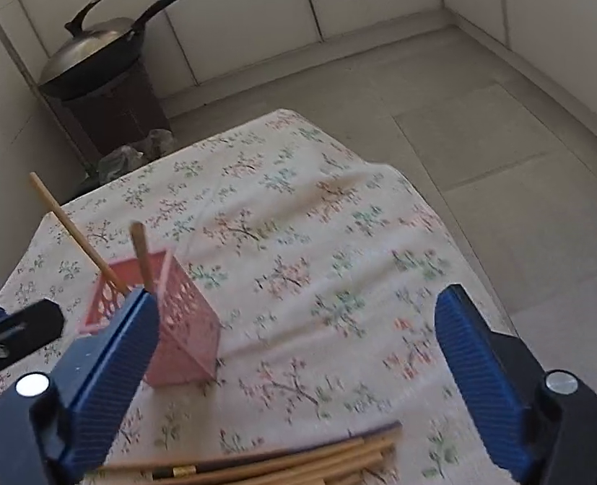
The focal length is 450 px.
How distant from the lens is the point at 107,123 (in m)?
1.025

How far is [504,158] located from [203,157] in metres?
0.581

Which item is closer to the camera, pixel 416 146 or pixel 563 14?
pixel 563 14

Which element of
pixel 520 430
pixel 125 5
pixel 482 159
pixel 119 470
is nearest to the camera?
pixel 520 430

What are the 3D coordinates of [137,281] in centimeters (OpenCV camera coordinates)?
(-13.8, 3.7, 36.7)

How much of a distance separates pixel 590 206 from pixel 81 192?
1.135 meters

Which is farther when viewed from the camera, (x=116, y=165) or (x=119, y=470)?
(x=116, y=165)

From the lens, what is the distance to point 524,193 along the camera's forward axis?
0.733 metres

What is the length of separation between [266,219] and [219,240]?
0.057m

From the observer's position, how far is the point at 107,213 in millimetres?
582

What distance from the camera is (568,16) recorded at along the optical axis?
2.044ft

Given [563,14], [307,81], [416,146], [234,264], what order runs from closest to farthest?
[234,264]
[563,14]
[416,146]
[307,81]

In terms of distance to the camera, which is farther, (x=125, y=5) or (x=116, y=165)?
(x=125, y=5)

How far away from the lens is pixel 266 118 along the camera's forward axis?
2.074 ft

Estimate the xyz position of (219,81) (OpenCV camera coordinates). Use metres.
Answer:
(-0.244, -0.487, 1.278)

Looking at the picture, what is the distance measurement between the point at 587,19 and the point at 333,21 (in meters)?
0.788

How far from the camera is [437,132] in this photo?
92.6cm

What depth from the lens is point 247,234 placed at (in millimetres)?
479

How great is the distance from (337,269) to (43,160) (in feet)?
3.152

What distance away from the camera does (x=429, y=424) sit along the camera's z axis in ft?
0.950

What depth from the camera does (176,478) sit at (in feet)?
1.015

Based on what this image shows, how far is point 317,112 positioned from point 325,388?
0.915 meters

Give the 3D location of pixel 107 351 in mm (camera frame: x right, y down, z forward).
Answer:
(-43, 26, 94)
